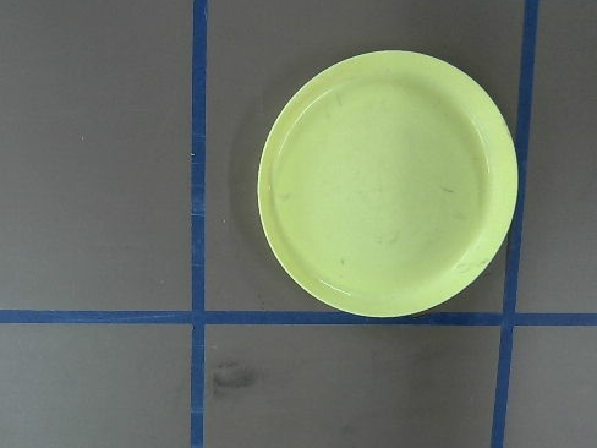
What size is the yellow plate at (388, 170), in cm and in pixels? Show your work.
Physical size ≈ 18.6 cm
Opposite edges: (387, 52), (387, 316)
Apparent size = 316 − 52 = 264 px
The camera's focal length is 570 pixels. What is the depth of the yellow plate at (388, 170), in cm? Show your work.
Distance from the camera = focal length × physical size / apparent size = 570 × 18.6 / 264 = 40.2 cm
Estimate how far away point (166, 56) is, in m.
0.401
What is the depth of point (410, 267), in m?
0.423
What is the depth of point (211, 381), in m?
0.436
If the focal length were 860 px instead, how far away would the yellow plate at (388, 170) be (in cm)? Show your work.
Distance from the camera = focal length × physical size / apparent size = 860 × 18.6 / 264 = 60.6 cm
